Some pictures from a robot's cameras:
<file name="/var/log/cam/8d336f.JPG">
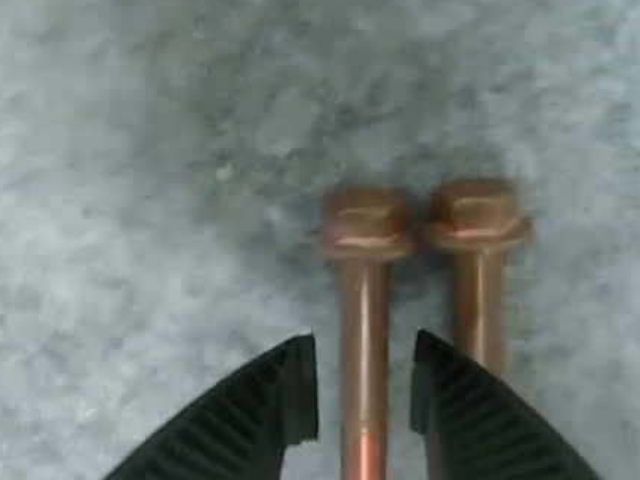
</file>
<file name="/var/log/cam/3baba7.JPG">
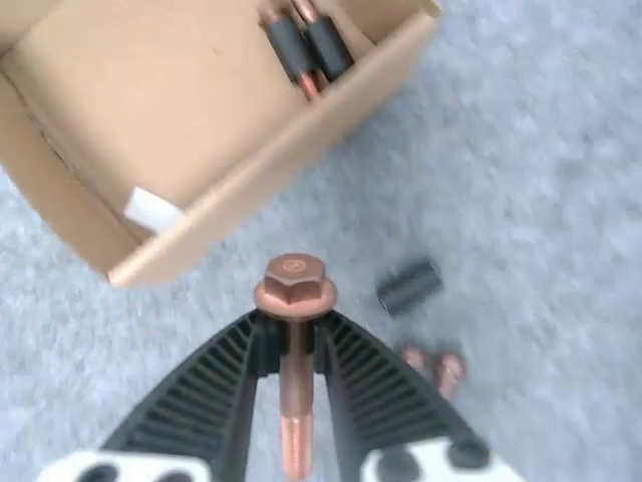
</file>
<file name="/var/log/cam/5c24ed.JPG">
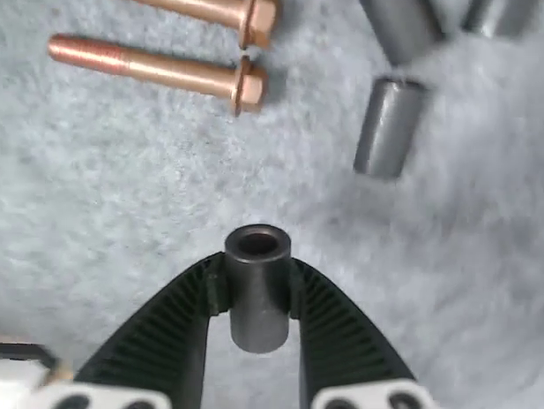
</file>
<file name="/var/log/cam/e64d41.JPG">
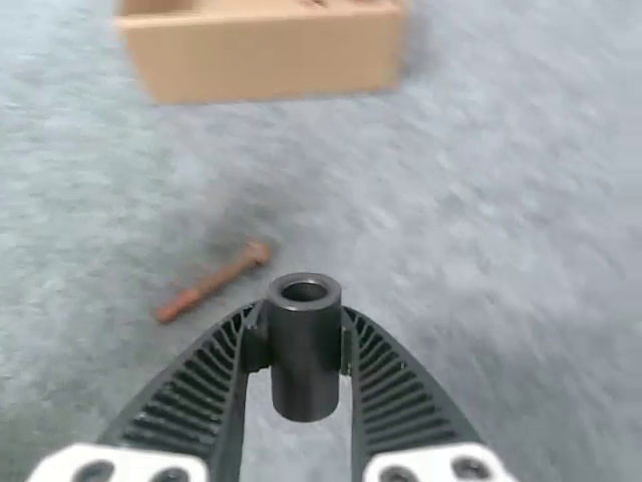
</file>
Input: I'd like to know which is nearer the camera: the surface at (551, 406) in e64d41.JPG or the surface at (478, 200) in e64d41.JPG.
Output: the surface at (551, 406) in e64d41.JPG
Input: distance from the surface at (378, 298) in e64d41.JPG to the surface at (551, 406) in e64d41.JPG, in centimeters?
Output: 10.4 cm
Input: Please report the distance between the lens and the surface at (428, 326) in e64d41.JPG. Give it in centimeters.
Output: 25.4 cm
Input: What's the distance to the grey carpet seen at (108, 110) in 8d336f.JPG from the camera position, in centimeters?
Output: 13.5 cm
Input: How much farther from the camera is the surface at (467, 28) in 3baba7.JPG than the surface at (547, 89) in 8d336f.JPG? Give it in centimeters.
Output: 13.8 cm
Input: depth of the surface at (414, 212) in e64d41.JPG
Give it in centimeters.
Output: 29.2 cm
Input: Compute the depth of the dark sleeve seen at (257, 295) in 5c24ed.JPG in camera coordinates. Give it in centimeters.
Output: 11.8 cm
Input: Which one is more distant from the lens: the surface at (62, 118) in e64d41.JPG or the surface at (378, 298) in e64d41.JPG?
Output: the surface at (62, 118) in e64d41.JPG
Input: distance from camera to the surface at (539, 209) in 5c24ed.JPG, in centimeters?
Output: 16.3 cm
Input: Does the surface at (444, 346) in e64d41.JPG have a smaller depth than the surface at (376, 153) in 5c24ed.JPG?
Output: no
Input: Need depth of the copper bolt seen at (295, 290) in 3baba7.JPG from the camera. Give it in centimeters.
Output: 11.7 cm
